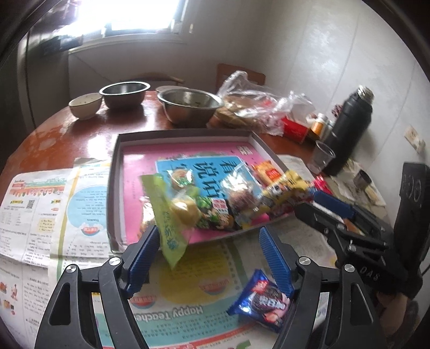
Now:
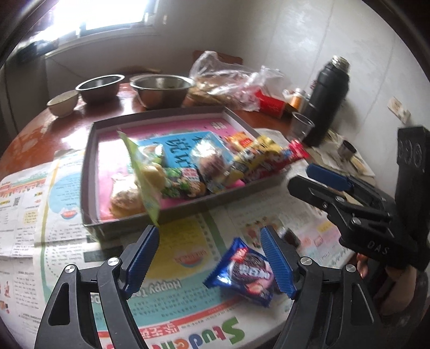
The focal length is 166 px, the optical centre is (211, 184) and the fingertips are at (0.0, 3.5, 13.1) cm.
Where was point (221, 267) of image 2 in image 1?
[243, 297]
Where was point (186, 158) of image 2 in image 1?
[213, 185]
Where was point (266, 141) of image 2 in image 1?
[293, 177]
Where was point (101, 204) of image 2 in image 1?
[126, 225]
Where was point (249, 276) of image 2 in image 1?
[267, 306]
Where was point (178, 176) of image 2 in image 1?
[208, 207]
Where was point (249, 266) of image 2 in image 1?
[268, 297]
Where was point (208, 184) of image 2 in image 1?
[236, 217]
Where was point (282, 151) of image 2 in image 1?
[308, 188]
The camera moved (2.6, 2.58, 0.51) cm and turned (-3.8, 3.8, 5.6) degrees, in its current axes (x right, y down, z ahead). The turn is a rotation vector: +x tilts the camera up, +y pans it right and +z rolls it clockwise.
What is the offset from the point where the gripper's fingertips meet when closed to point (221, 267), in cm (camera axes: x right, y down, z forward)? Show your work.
In image 1: (243, 297)
Lens distortion: too large to triangulate
Depth by eye ≈ 15.1 cm
Right of the camera ≈ 1.0 cm
Down from the camera ≈ 8.3 cm
From the fingertips = (right, down, depth) − fingertips = (1.0, 8.3, 15.1) − (0.0, 3.5, 13.1) = (1.0, 4.8, 2.0) cm
Between the fingers? no
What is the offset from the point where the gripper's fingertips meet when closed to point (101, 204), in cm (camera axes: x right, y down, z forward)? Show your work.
In image 1: (126, 225)
Lens distortion: too large to triangulate
Depth by eye ≈ 17.5 cm
Right of the camera ≈ -13.9 cm
Down from the camera ≈ 2.5 cm
From the fingertips = (right, down, depth) − fingertips = (-13.9, 2.5, 17.5) − (0.0, 3.5, 13.1) = (-13.9, -1.0, 4.4) cm
Between the fingers? no
